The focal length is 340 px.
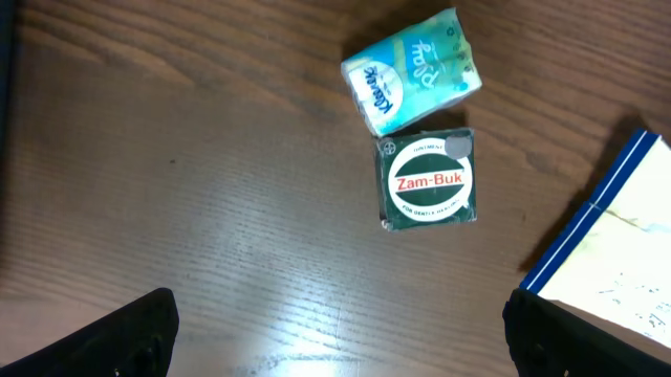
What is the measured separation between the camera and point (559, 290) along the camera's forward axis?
0.268m

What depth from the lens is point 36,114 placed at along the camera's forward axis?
229 millimetres

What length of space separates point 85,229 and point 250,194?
0.124 m

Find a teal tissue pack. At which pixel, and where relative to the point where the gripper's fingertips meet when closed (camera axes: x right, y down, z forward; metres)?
[412, 71], offset (0.045, -0.104, 0.107)

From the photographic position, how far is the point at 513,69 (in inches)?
9.26

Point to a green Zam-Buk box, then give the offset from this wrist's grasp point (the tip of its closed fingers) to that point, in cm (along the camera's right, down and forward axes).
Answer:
(430, 180), offset (6.1, -3.9, 12.9)

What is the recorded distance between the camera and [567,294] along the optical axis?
0.876 ft

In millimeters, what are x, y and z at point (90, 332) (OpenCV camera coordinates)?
(-51, 29, 69)

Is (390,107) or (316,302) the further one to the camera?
(316,302)

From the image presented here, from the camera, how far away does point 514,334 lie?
90 mm

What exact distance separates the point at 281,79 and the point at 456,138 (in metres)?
0.123

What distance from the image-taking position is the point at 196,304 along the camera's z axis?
0.261 meters

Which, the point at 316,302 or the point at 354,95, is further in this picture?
the point at 316,302

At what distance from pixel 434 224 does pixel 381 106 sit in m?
0.087

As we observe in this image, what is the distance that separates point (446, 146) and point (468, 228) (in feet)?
0.244

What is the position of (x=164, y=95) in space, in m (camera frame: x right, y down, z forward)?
(-0.119, -0.064, 0.230)

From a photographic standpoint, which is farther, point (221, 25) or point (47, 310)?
point (47, 310)

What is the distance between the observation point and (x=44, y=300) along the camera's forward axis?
256mm

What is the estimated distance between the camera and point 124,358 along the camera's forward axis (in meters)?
0.077
